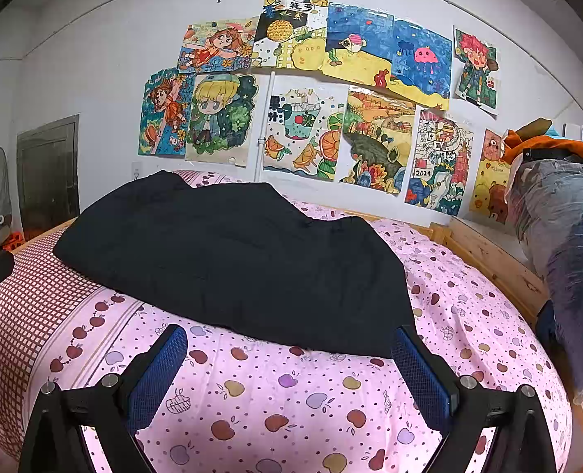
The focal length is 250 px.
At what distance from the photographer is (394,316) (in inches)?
11.30

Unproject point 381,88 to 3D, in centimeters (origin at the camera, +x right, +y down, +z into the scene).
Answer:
(32.1, -53.4, 75.4)

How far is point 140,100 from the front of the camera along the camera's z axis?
819 mm

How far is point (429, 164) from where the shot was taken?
32.59 inches

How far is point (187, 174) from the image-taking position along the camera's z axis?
648 mm

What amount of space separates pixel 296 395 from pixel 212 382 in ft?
0.259

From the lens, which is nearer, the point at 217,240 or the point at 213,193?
the point at 217,240

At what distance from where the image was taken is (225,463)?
12.2cm

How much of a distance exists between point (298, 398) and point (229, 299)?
0.412 feet

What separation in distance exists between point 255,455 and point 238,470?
1.9 cm

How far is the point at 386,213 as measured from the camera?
2.975 feet

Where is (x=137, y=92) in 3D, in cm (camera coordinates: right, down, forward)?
(-64.7, -63.5, 80.6)

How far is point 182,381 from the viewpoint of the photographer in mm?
188

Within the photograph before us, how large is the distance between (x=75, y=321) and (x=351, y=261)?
14.42 inches

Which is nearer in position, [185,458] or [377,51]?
[185,458]

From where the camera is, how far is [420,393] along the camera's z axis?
7.0cm

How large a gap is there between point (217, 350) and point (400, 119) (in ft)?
2.963

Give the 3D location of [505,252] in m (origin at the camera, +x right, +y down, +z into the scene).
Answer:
(0.607, 0.031, 0.528)

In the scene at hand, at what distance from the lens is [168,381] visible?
0.078 meters

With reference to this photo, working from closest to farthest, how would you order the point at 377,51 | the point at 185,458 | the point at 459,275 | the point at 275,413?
the point at 185,458 < the point at 275,413 < the point at 459,275 < the point at 377,51

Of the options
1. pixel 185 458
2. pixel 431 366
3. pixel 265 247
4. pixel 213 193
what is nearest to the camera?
pixel 431 366

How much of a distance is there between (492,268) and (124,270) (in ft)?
2.732
